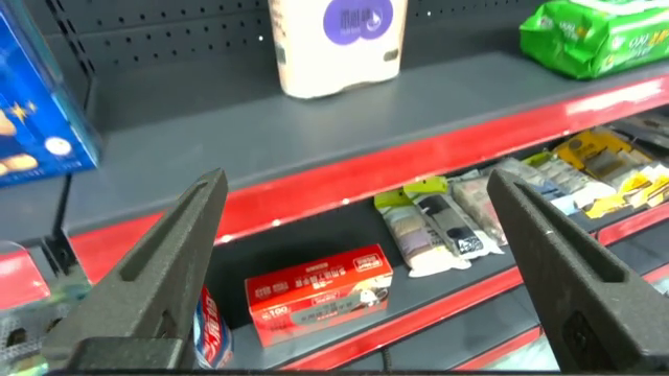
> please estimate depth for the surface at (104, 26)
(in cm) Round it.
44 centimeters.
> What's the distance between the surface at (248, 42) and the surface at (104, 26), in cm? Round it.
19 centimeters.
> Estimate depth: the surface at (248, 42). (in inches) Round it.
21 inches.
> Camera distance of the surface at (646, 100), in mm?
446 millimeters.
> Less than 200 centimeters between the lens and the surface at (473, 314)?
Yes.
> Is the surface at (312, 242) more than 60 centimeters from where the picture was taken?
Yes.
